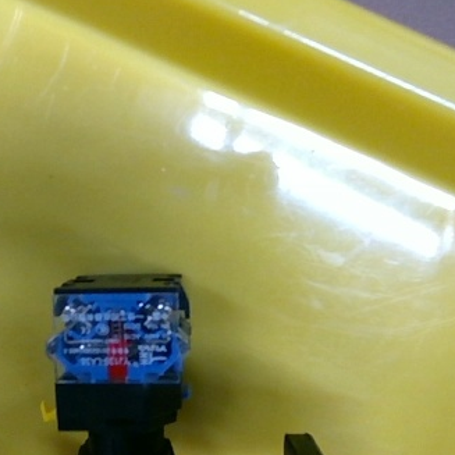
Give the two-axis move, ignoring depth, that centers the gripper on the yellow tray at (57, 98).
0.8 inches to the left; 4.1 inches up
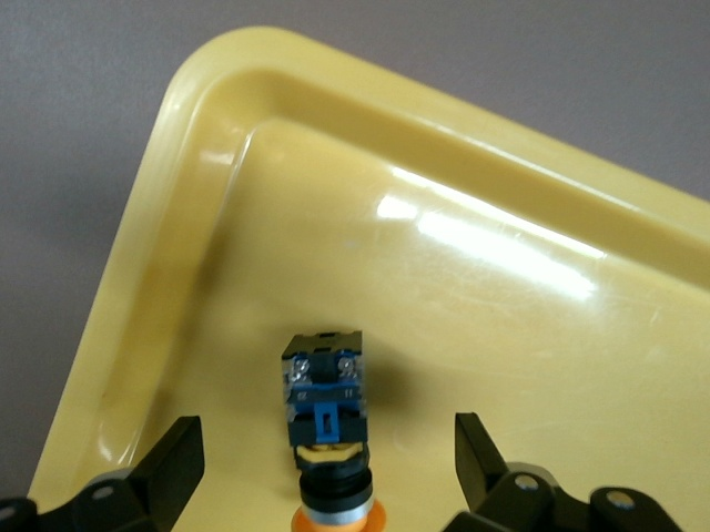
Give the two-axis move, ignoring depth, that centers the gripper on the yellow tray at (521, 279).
3.2 inches to the right; 2.1 inches up
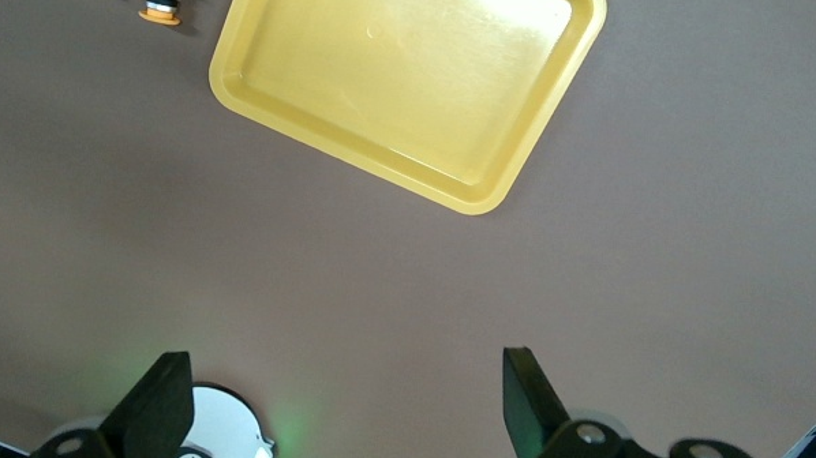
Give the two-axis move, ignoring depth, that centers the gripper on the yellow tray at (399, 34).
1.2 inches to the right; 5.9 inches up
